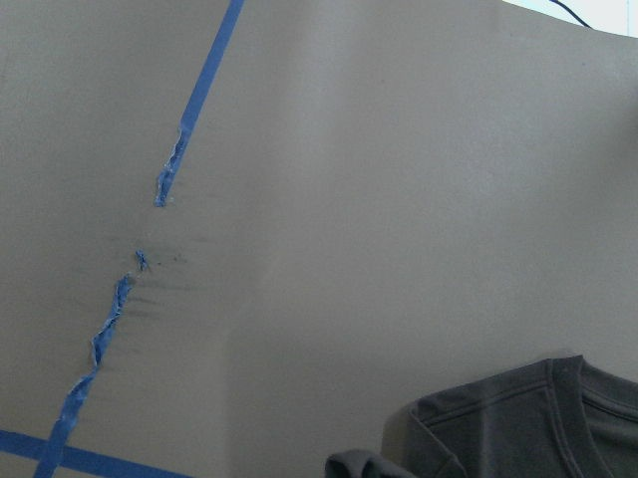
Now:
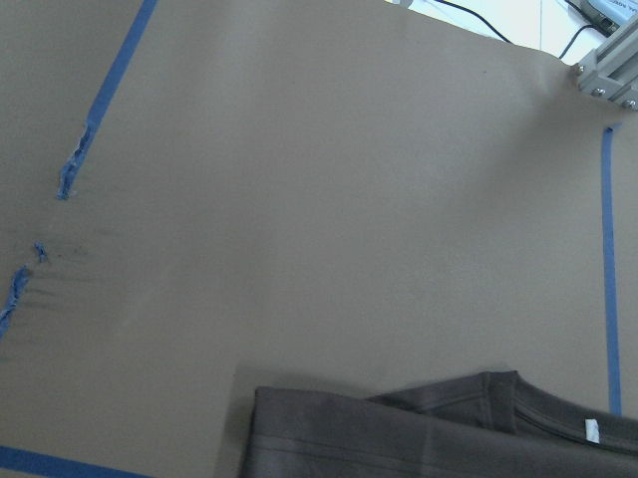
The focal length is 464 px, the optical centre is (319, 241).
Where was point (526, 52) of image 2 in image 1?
[629, 41]
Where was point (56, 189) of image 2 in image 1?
[154, 196]
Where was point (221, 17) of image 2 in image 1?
[308, 15]
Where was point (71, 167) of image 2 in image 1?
[167, 174]
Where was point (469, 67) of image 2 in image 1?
[567, 59]
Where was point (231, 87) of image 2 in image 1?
[321, 87]
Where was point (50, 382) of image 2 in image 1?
[155, 393]
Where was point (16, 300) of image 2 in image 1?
[120, 308]
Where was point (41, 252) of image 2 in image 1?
[142, 260]
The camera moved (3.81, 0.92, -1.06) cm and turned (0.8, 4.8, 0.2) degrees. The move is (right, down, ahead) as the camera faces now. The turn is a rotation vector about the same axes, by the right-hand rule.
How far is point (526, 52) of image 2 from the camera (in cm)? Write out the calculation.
In image 1: (629, 41)
Lens distortion: small
Without the rotation = (629, 41) rotated by (-0.8, -4.8, -0.2) degrees = (573, 57)
Disparity in x = 573 - 526 = 47 px
Pixels from centre = 573 - 319 = 254 px
Depth = (focal length × move right - pixels from centre × move ahead) / disparity = (464 × 3.81 - 254 × (-1.06)) / 47 = (1767.84 - (-269.24)) / 47 = 2037.08 / 47 = 43.3 cm
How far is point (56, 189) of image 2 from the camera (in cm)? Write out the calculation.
In image 1: (154, 196)
Lens distortion: small
Without the rotation = (154, 196) rotated by (-0.8, -4.8, -0.2) degrees = (109, 202)
Disparity in x = 109 - 56 = 53 px
Pixels from centre = 109 - 319 = -210 px
Depth = (focal length × move right - pixels from centre × move ahead) / disparity = (464 × 3.81 - (-210) × (-1.06)) / 53 = (1767.84 - 222.6) / 53 = 1545.24 / 53 = 29.2 cm
